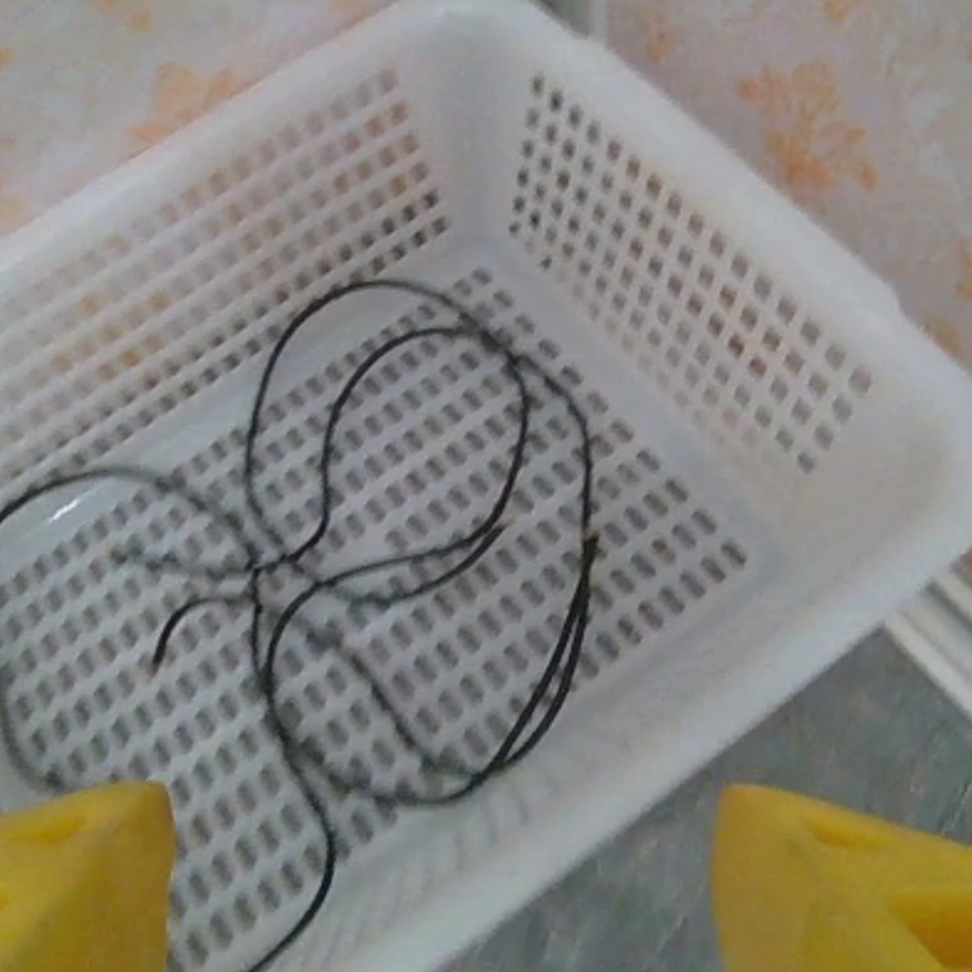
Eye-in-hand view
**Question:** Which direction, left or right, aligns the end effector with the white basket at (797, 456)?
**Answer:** I'd say right.

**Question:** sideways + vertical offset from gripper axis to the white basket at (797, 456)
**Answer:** Shift 11.5 cm right and 6.2 cm down.

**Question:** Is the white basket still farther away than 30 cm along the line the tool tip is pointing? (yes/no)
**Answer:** no

